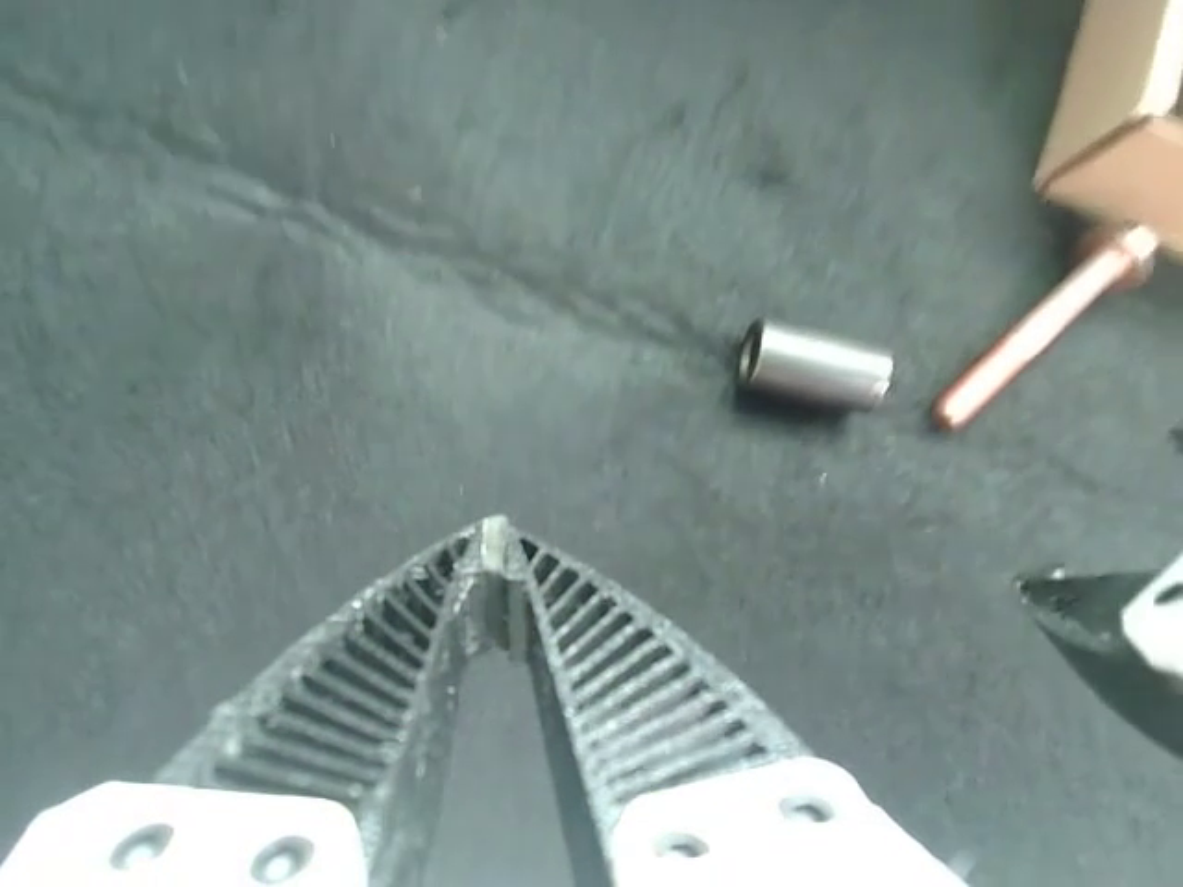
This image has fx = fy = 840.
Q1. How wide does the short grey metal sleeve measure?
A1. 0.7 inches

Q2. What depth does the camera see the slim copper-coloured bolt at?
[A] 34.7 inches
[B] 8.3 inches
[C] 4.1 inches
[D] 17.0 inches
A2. B

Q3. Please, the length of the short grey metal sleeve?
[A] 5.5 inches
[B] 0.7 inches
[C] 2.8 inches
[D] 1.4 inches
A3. D

